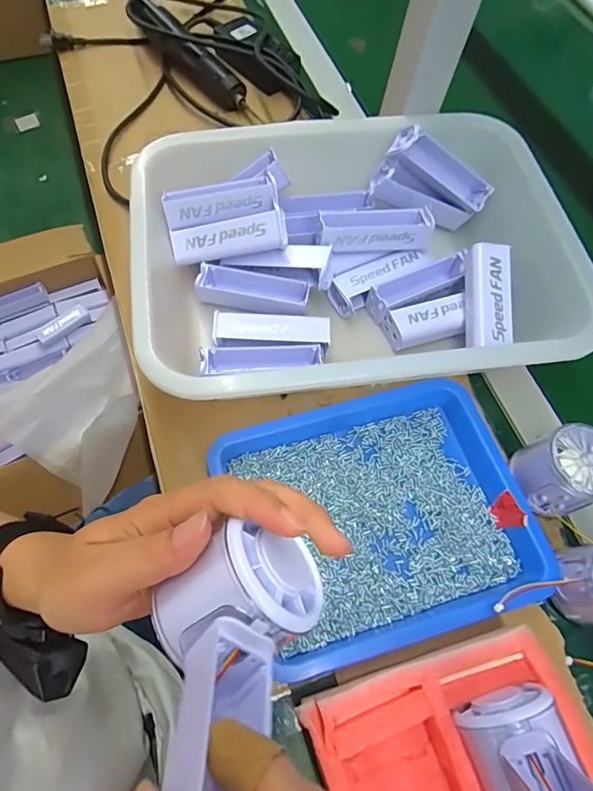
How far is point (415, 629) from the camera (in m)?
0.34
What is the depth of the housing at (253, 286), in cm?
43.8
